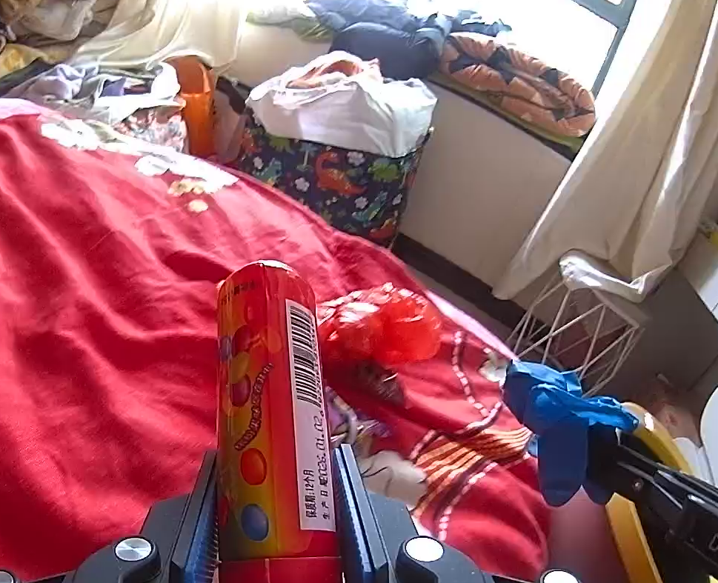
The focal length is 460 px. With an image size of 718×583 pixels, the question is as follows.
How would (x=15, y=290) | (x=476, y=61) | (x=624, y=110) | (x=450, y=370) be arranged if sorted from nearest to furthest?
(x=15, y=290), (x=450, y=370), (x=624, y=110), (x=476, y=61)

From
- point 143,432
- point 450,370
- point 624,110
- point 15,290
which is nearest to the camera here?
point 143,432

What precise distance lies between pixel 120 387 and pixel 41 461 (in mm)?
60

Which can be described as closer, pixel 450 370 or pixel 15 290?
pixel 15 290

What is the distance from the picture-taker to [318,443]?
3.73 inches

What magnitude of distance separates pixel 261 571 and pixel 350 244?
34.7 centimetres

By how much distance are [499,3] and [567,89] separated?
48.5 centimetres

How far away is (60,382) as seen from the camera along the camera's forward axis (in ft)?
0.602

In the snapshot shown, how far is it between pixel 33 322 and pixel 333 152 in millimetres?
995

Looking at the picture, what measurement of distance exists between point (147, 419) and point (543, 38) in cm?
174.3

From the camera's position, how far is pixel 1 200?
0.282 m

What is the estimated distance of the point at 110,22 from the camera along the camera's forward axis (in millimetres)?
1254

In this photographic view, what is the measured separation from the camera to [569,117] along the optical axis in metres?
1.296

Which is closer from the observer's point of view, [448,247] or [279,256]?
[279,256]

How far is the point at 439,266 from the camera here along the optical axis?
1635mm

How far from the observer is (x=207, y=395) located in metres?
0.231

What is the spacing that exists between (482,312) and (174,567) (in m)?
1.616

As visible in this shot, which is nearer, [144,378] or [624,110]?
[144,378]

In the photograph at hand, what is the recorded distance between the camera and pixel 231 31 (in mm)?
1422

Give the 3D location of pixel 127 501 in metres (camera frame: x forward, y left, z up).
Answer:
(0.156, 0.094, -0.086)

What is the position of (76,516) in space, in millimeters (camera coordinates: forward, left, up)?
(137, 108, -87)

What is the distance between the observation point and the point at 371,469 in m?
0.242

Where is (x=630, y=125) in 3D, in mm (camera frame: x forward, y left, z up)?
(1095, -803, 499)
